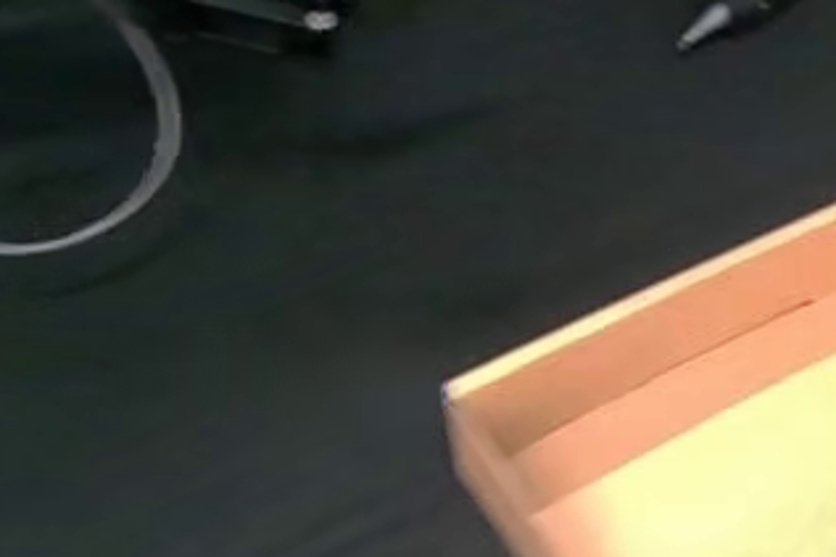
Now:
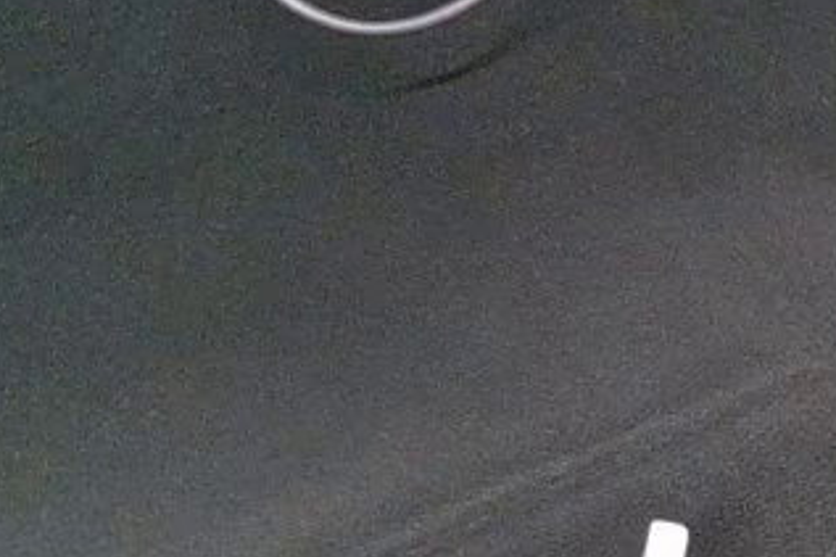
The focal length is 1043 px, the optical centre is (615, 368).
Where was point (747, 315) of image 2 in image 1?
[350, 472]
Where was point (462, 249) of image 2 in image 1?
[103, 432]
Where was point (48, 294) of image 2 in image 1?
out of view
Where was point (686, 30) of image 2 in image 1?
[318, 228]
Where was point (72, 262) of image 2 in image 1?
out of view
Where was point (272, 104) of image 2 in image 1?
out of view
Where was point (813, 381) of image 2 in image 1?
[401, 524]
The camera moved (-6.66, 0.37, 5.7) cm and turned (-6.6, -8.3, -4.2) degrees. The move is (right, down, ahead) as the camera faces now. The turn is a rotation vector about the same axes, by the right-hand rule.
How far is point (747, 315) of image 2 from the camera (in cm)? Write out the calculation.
In image 1: (350, 472)
Lens distortion: small
Corrected for the turn = (350, 472) rotated by (6.6, 8.3, 4.2) degrees = (505, 337)
Shift in x = 505 - 747 = -242 px
Pixels from centre = 505 - 615 = -110 px
Depth = (focal length * move right - pixels from centre * move ahead) / shift = (1043 * (-6.66) - (-110) * 5.7) / (-242) = (-6946.38 - (-627)) / (-242) = -6319.38 / (-242) = 26.1 cm
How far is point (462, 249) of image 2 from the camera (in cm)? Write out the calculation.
In image 1: (103, 432)
Lens distortion: small
Corrected for the turn = (103, 432) rotated by (6.6, 8.3, 4.2) degrees = (280, 281)
Shift in x = 280 - 462 = -182 px
Pixels from centre = 280 - 615 = -335 px
Depth = (focal length * move right - pixels from centre * move ahead) / shift = (1043 * (-6.66) - (-335) * 5.7) / (-182) = (-6946.38 - (-1909.5)) / (-182) = -5036.88 / (-182) = 27.7 cm
